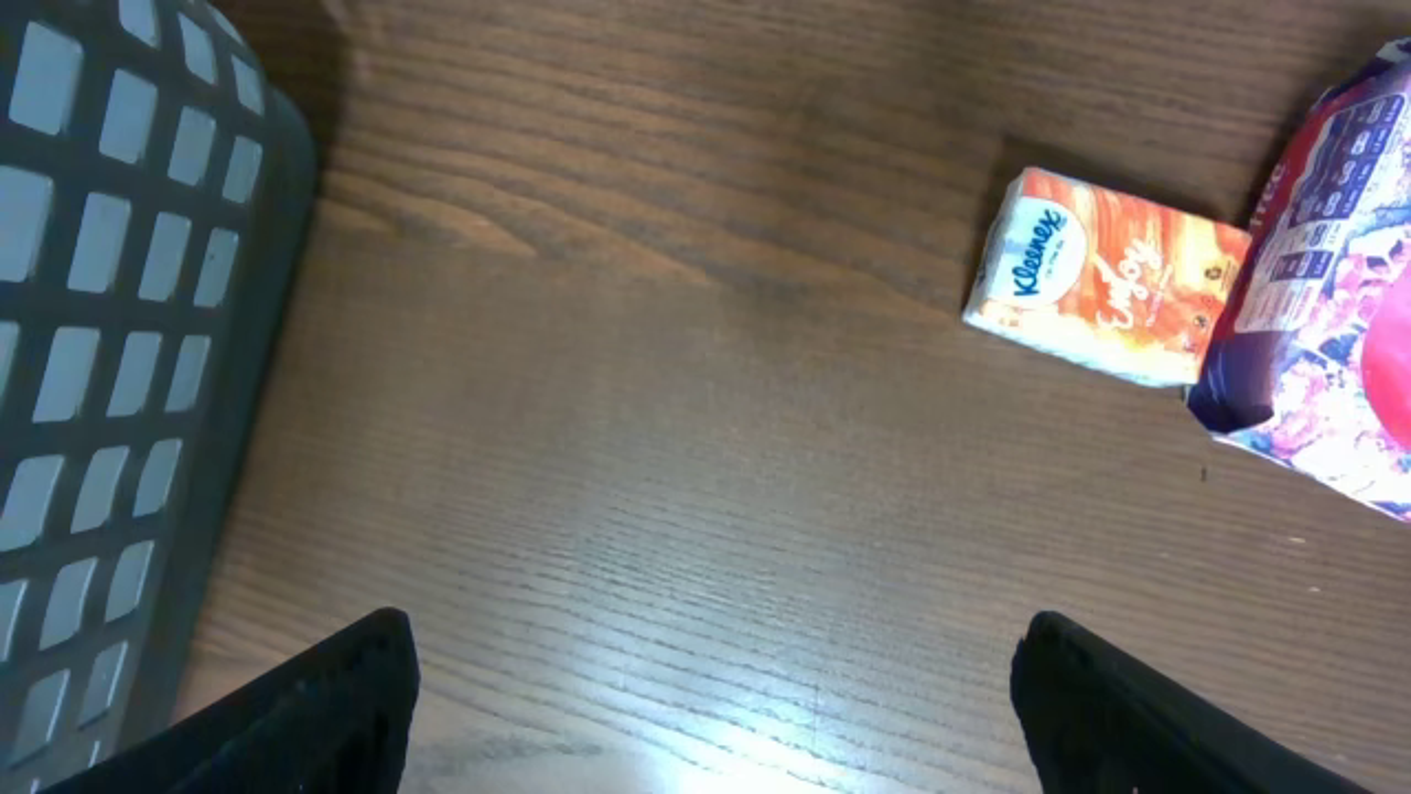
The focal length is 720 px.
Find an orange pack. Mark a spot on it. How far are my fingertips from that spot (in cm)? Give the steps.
Where the fingertips would meet: at (703, 652), depth ~ 9.5 cm
Orange pack: at (1110, 267), depth ~ 22.9 cm
Ahead = object depth - fingertip depth = 22.9 - 9.5 = 13.4 cm
Right of the fingertips ~ 12.9 cm
Down from the fingertips ~ -7.6 cm
Distance = sqrt(ahead**2 + right**2 + down**2) = sqrt(13.4**2 + 12.9**2 + (-7.6)**2) = 20.1 cm
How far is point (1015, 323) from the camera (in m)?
0.236
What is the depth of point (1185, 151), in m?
0.255
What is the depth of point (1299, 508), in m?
0.250
